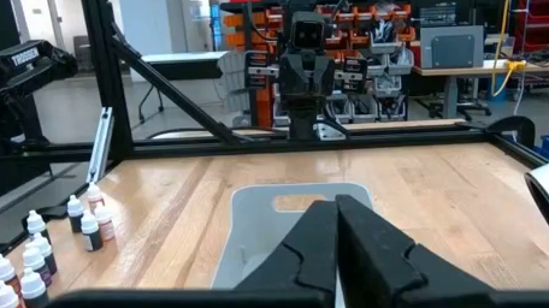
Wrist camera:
Operator: Tell me the gap between the fingertips and the white cap seen at [34, 286].
Robot: I estimate 359 mm.
